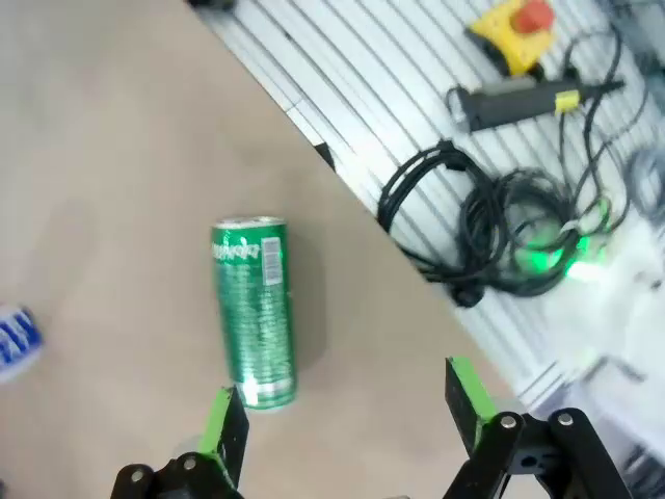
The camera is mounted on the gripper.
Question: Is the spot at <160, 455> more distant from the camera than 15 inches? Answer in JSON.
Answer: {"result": false}

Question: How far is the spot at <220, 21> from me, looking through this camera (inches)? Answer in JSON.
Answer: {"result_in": 13.3}

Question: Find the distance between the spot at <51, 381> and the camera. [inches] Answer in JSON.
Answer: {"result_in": 10.2}

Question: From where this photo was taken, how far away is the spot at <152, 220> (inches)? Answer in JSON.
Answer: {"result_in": 9.8}

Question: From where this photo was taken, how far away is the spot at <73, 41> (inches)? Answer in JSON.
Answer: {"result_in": 8.4}

